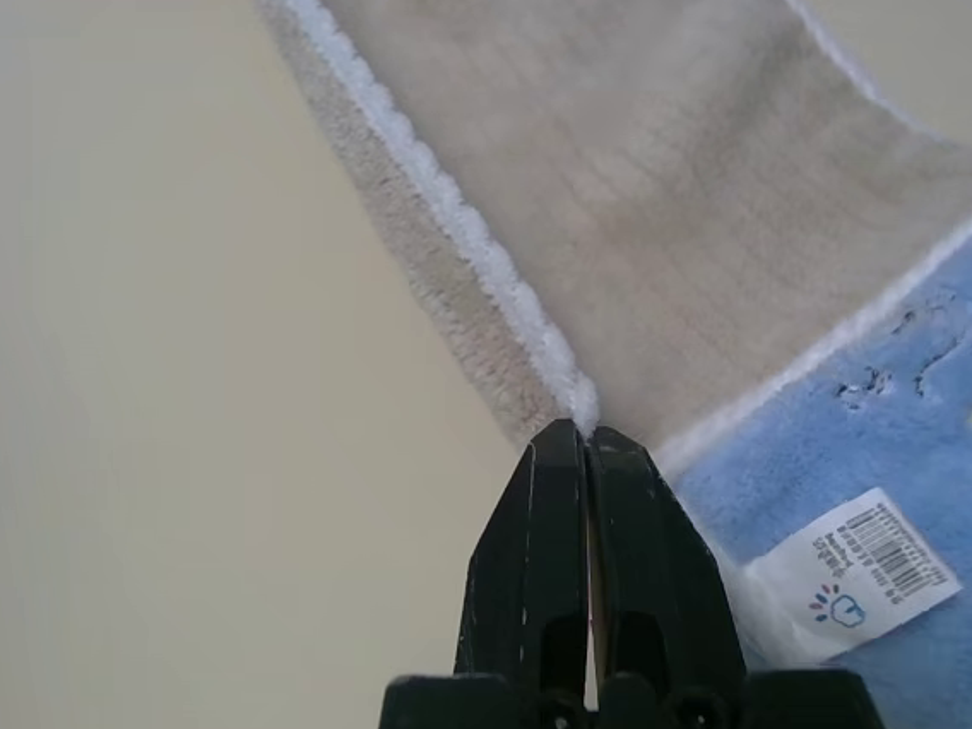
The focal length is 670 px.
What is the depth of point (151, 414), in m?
0.191
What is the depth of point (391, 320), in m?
0.207
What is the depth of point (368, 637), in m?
0.167
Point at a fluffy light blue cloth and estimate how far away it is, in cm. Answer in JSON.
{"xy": [942, 409], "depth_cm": 15.5}
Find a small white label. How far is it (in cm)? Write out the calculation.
Location: (858, 572)
Endpoints: (768, 621), (921, 537)
Apparent span = √((921 - 768)² + (621 - 537)²) = 175 px
Real span ≈ 3.7 cm
Distance = focal length · real span / apparent span = 670 · 3.7 / 175 = 14.2 cm
